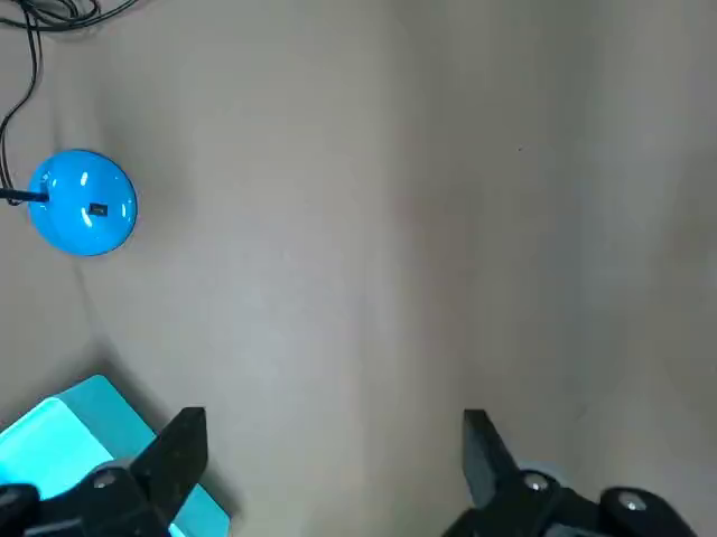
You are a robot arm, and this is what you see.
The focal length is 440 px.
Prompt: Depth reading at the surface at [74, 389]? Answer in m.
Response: 0.559 m

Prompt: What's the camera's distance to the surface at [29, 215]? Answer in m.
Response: 0.589 m

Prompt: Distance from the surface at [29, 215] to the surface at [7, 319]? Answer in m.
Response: 0.154 m

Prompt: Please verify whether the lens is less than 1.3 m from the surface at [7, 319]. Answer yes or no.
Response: Yes

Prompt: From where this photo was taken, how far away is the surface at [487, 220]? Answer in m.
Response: 0.605 m

